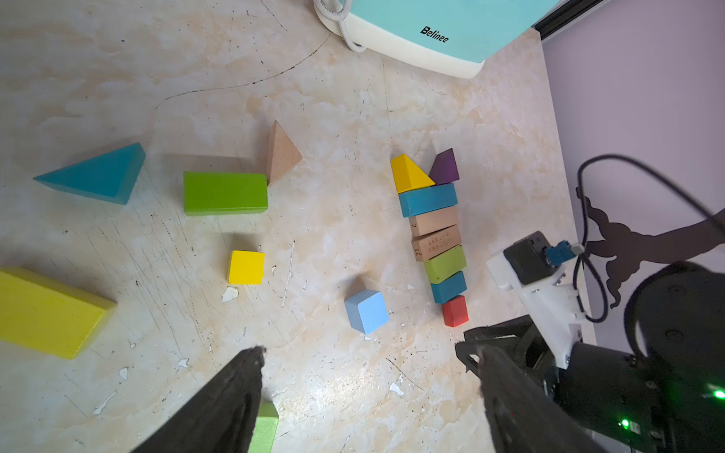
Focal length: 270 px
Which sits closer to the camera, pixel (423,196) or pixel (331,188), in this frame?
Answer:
Pixel (331,188) is closer to the camera.
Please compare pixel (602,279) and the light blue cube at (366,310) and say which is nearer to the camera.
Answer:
The light blue cube at (366,310).
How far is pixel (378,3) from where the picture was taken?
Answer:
27.4 cm or so.
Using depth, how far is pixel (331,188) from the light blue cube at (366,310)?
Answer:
Approximately 12.5 cm.
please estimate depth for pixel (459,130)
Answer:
It's about 41.7 cm away.
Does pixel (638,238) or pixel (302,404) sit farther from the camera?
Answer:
Pixel (638,238) is the more distant one.
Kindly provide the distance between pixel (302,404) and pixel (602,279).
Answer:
I'd say 68.6 cm.
